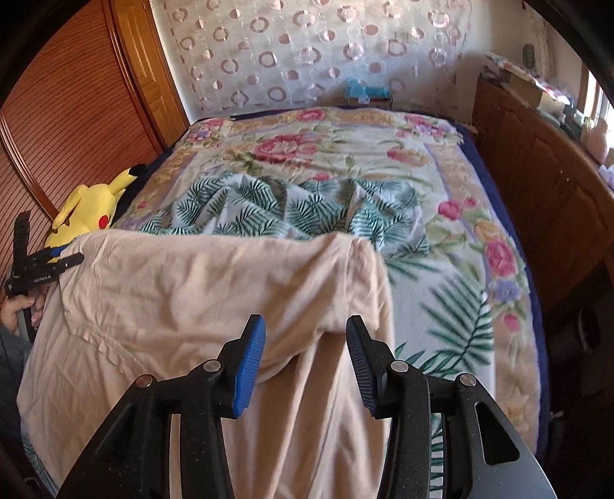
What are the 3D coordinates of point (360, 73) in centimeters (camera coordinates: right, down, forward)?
(39.0, -134.0, 126.1)

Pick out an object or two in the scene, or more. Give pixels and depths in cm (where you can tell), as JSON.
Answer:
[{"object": "leaf-print cloth", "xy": [288, 215], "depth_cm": 56.1}, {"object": "beige garment", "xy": [192, 284], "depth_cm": 21.3}, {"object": "floral blanket", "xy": [292, 150], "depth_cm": 84.2}, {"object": "wooden wardrobe", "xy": [77, 115]}, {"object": "yellow plush toy", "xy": [88, 215]}]

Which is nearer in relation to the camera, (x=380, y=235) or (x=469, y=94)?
(x=380, y=235)

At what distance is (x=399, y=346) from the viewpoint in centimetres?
16.8

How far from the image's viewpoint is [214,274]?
216mm

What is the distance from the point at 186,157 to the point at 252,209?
71.0 cm

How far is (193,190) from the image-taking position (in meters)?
0.601

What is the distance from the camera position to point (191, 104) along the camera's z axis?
5.272 ft

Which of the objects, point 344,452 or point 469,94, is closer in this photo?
point 344,452

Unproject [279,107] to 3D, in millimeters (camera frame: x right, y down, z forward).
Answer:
(-209, -1237, 1606)

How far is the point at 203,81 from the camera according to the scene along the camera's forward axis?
1.419 m

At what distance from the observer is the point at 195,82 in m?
1.415

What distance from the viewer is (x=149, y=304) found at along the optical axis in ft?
0.706

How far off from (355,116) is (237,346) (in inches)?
44.92

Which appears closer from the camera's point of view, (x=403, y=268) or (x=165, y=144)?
(x=403, y=268)

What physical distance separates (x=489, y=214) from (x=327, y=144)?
636 mm

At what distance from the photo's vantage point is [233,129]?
1.055 m

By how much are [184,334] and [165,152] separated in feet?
4.001
